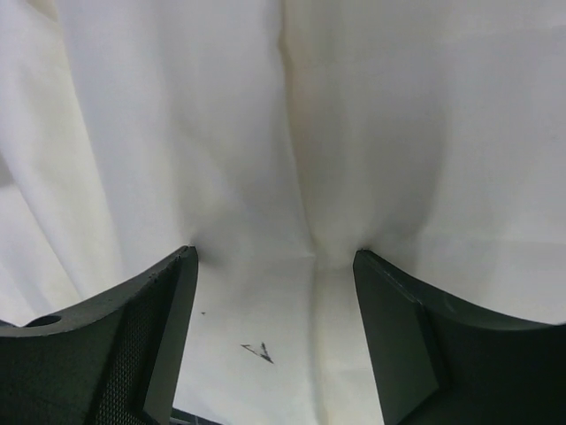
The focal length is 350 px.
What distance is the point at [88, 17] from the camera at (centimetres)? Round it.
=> 13 cm from the camera.
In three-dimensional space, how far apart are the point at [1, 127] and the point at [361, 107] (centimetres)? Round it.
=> About 17 cm apart.
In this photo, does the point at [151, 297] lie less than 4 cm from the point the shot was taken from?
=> No
